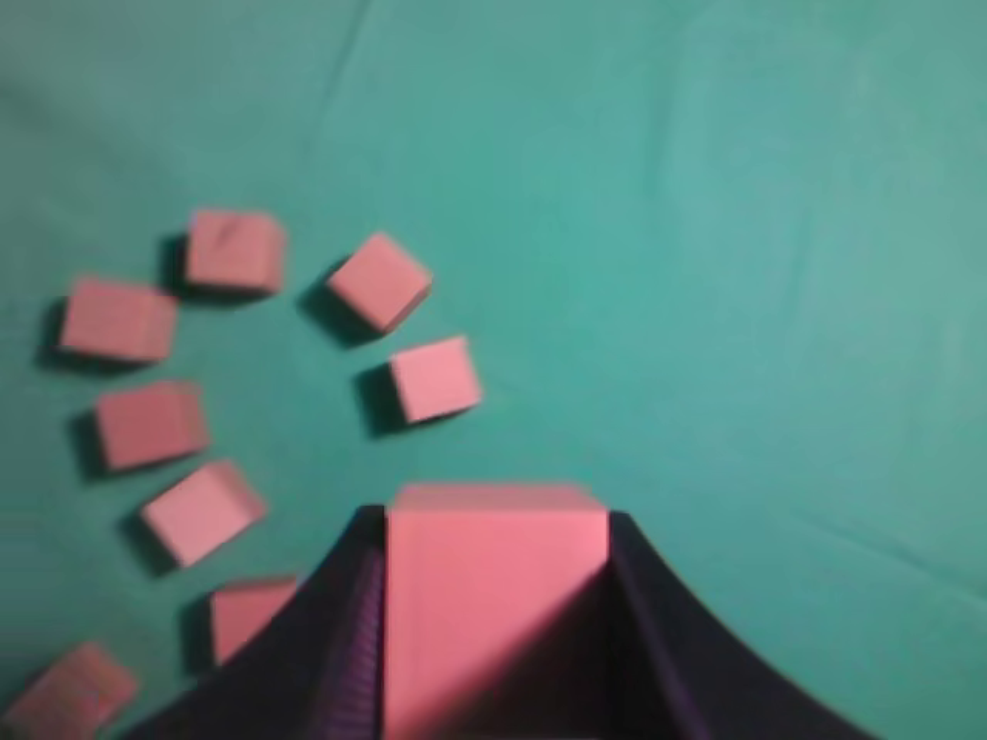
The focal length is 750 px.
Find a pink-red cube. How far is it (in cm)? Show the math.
Pixel: (213, 504)
Opposite edges: (183, 481), (225, 542)
Apparent size = sqrt((225 - 183)^2 + (542 - 481)^2) = 74 px
True size: about 3.1 cm
Depth = focal length * true size / apparent size = 750 * 3.1 / 74 = 31.4 cm
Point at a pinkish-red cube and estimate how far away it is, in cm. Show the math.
Pixel: (114, 319)
Opposite edges: (113, 357), (126, 284)
Apparent size = sqrt((126 - 113)^2 + (357 - 284)^2) = 74 px
True size: about 3.1 cm
Depth = focal length * true size / apparent size = 750 * 3.1 / 74 = 31.4 cm
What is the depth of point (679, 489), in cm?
34.9
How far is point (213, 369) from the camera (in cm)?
33.6
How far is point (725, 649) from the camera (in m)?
0.076
